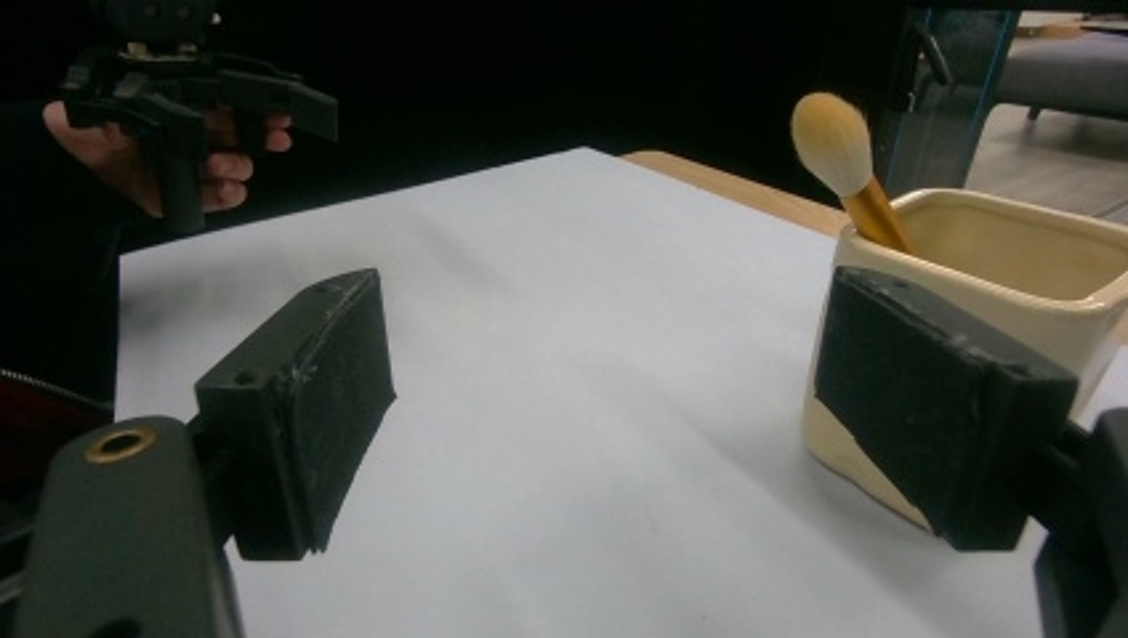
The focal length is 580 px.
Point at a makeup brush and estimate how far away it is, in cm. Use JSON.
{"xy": [828, 126], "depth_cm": 19.4}
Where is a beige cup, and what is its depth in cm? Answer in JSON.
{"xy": [1022, 261], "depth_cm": 23.2}
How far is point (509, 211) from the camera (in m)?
0.55
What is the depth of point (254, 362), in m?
0.07
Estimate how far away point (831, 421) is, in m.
0.24
